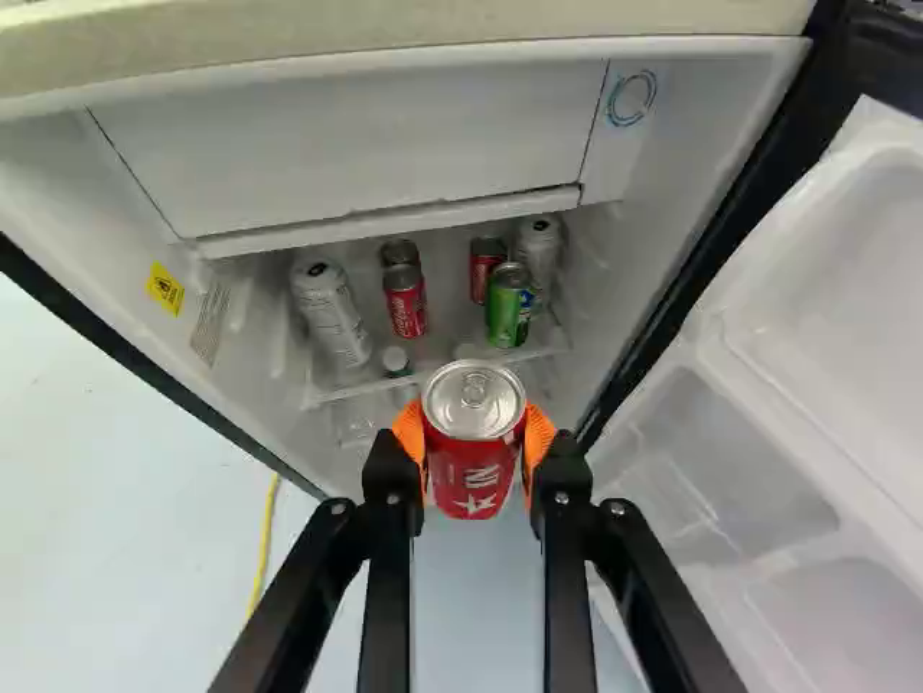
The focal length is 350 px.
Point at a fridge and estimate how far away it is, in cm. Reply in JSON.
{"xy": [362, 145], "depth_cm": 23.6}
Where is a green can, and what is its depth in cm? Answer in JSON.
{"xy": [508, 306], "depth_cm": 45.5}
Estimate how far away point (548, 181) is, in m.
0.30
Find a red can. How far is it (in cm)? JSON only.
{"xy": [475, 468], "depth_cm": 18.2}
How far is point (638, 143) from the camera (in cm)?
29.5
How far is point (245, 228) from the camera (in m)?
0.28
